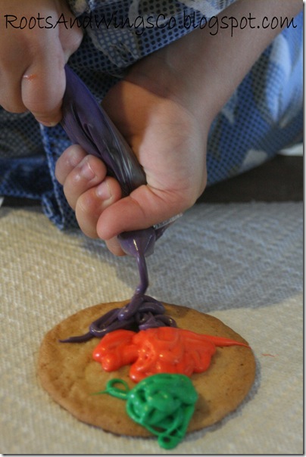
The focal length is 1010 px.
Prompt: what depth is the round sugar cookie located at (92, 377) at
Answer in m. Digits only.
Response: 0.442

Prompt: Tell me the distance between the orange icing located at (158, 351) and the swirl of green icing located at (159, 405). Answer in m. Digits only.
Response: 0.034

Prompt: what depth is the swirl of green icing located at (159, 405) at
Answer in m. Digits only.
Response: 0.414

